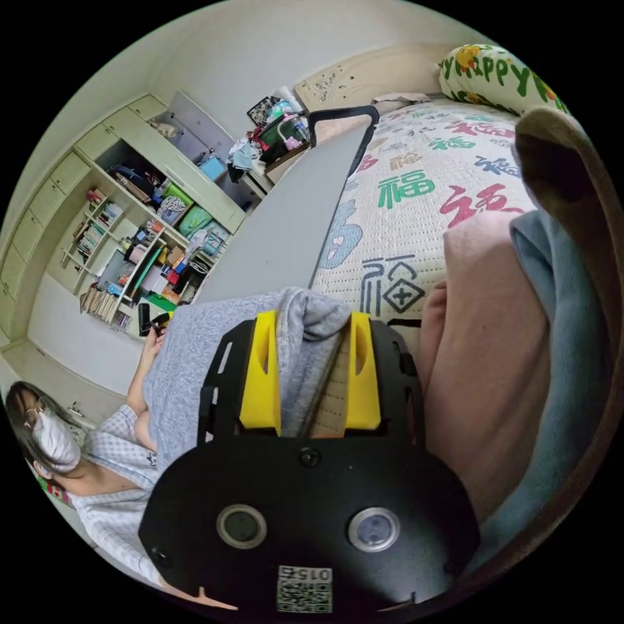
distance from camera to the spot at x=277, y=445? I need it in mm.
48

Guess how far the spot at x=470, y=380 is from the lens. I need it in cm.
7.0

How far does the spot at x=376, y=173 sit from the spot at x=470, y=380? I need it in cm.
44.8

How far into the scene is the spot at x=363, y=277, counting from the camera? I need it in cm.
21.6

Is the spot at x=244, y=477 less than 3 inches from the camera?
Yes

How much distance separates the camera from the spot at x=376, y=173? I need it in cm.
32.9

